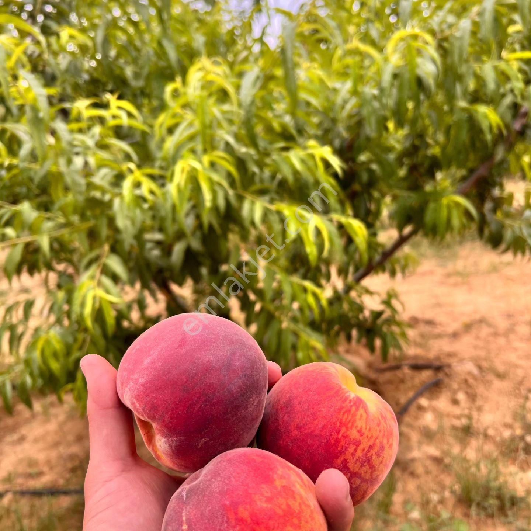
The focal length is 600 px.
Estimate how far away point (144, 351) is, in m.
0.294
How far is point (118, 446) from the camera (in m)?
0.319
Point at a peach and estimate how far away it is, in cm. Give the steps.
Location: (194, 388)
Edge pixels: (186, 472), (201, 315)
Span in pixels = √((201 − 186)² + (472 − 315)²) = 158 px
True span ≈ 7.5 cm
Depth = focal length × true span / span in pixels = 600 × 7.5 / 158 = 28.5 cm
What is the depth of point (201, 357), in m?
0.286
